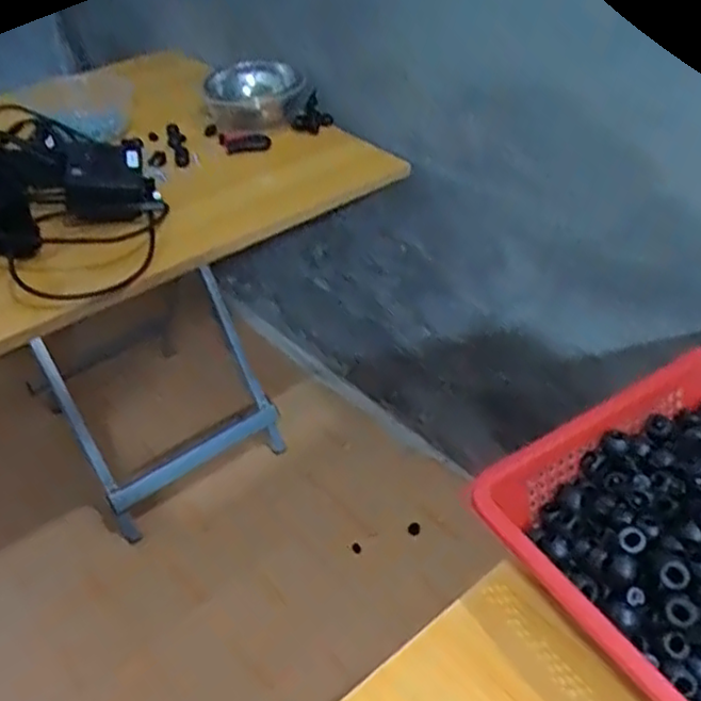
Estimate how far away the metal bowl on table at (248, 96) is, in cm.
102.9
